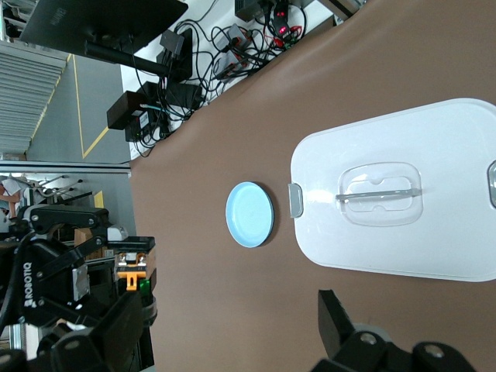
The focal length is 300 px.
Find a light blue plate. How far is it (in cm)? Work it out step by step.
Location: (249, 207)
Endpoints: (249, 182), (249, 247)
Size in pixels = 247 - 182 = 65 px
Real size ≈ 18.1 cm
Depth = focal length × real size / size in pixels = 300 × 18.1 / 65 = 83.5 cm
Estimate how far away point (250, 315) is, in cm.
85.5
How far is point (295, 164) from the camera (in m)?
0.557
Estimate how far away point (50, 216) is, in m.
0.284
